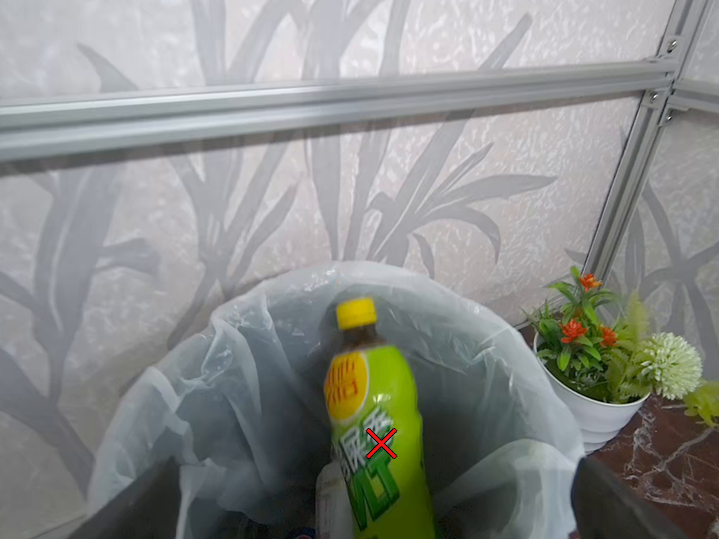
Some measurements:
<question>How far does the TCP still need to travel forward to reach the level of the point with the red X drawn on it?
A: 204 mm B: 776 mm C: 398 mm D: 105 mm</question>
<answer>D: 105 mm</answer>
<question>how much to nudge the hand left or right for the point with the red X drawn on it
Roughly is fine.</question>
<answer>6 mm to the right.</answer>
